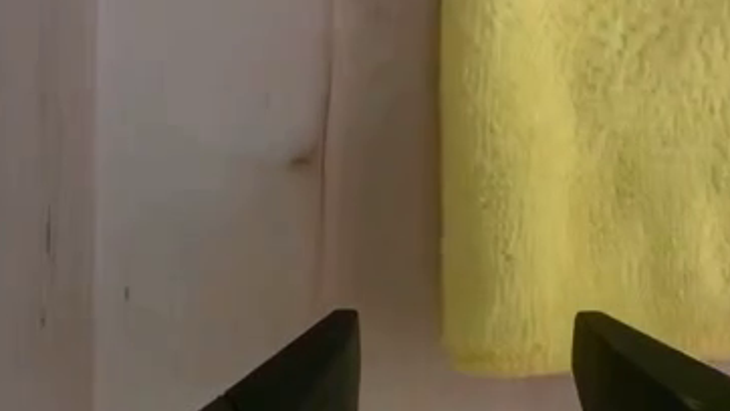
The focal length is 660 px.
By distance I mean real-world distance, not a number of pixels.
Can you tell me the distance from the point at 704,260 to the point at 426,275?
6.5cm

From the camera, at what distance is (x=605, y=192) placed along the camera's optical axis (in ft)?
0.462

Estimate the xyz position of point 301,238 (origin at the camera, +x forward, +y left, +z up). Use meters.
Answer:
(0.133, 0.012, -0.007)

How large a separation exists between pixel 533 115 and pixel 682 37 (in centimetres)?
4.1

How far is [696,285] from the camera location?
0.143 meters

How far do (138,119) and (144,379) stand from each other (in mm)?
50

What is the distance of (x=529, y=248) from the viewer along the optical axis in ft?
0.452

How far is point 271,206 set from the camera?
5.22 inches

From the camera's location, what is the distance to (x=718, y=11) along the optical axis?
0.144 m

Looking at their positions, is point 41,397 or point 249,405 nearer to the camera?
point 249,405

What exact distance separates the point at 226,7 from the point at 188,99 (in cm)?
2.0

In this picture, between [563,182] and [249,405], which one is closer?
[249,405]

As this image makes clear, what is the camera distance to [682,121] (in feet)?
0.469

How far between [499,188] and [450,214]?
0.039ft

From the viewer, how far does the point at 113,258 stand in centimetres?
12.9

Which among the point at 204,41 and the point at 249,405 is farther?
the point at 204,41

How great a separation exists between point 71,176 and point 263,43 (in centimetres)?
4.4

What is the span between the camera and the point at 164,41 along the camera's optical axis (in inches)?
5.17

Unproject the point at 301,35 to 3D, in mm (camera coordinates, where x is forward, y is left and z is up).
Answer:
(134, 12, 34)

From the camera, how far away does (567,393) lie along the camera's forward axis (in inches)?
5.46

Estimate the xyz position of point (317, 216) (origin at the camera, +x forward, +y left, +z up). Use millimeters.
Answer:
(134, 9, -2)
